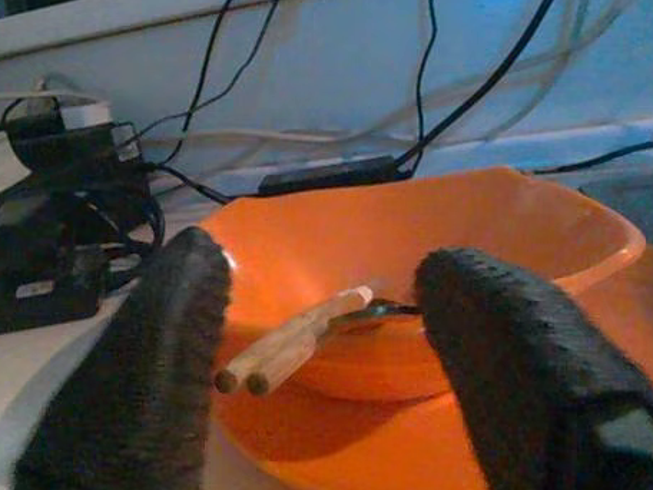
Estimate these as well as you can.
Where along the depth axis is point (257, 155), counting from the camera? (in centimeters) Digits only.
58.9
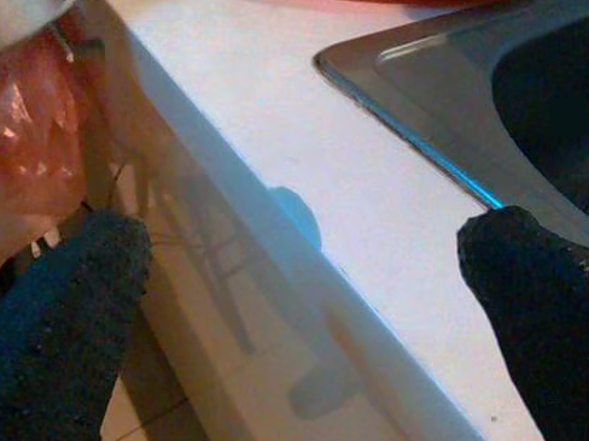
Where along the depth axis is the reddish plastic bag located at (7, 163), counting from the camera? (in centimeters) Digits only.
41.2
